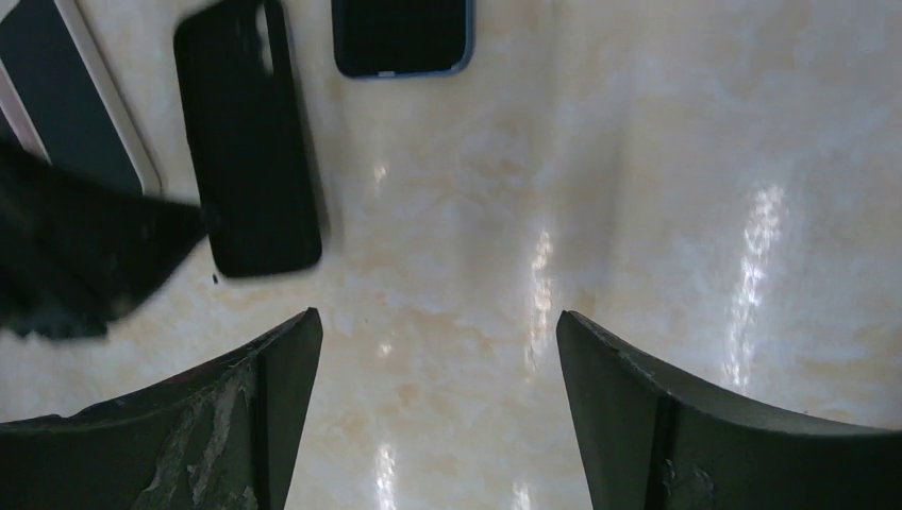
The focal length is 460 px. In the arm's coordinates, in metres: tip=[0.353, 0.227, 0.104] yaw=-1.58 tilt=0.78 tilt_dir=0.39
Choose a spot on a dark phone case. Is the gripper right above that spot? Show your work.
Dark phone case: at (239, 103)
Spot straight below the gripper: (506, 272)
Offset right in the image ~ -0.149 m
Offset up in the image ~ 0.087 m
Image right, in the arm's axes = (cos(yaw), sin(yaw)) = (cos(-1.58), sin(-1.58)) = (-0.009, -1.000)
Image up, in the arm's axes = (-sin(yaw), cos(yaw)) = (1.000, -0.009)
Move = offset right * image right + offset up * image up = -0.149 * (-0.009, -1.000) + 0.087 * (1.000, -0.009) = (0.088, 0.148) m
New position = tip + move = (0.353, 0.227) + (0.088, 0.148) = (0.441, 0.375) m
Distance to move = sqrt(0.088**2 + 0.148**2) = 0.172 m
Lined up (within 0.02 m)? 0.172 >= 0.02, so no
